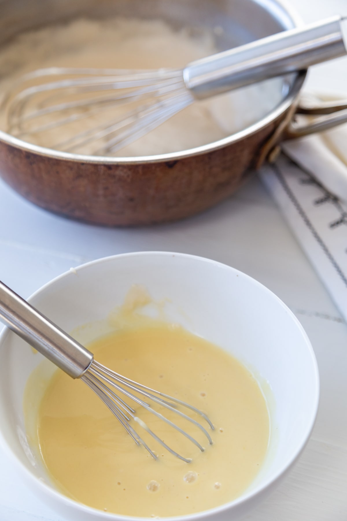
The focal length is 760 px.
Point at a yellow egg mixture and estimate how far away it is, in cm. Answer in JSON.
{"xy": [129, 466], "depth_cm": 36.8}
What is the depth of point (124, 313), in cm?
42.5
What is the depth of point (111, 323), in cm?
42.6
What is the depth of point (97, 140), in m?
0.501
